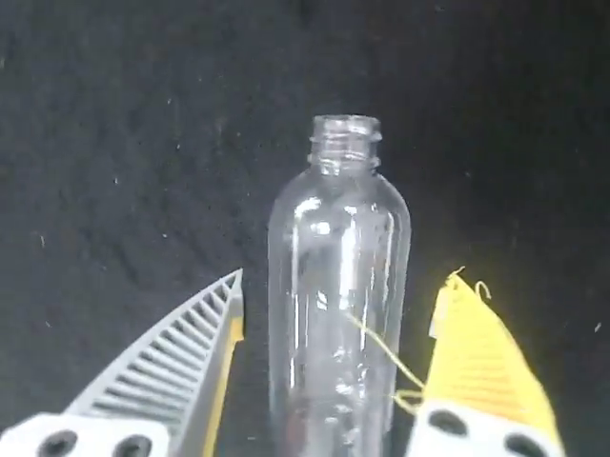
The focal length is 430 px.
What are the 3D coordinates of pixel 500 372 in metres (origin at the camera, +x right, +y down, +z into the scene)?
(0.043, 0.031, 0.090)

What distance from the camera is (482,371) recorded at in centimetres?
9.1

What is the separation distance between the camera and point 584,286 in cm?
14.3

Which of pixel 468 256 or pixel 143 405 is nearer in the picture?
pixel 143 405

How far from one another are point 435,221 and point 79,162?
0.130 m

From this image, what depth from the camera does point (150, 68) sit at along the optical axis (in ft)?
0.481

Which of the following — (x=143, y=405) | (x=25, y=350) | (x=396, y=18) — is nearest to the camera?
(x=143, y=405)

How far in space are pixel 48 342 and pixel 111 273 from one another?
0.051 metres

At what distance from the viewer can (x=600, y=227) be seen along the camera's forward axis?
0.449 ft

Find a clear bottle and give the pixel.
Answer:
(340, 239)

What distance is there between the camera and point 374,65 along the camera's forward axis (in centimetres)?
13.4

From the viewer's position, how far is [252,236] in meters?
0.158

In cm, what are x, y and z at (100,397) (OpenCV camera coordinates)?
(-3.6, 3.3, 8.2)

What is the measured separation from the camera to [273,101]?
0.467 feet

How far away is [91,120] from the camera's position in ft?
0.514

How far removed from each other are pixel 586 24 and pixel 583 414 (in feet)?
0.434

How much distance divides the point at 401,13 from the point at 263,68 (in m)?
0.045

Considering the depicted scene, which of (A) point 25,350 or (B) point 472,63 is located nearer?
(B) point 472,63
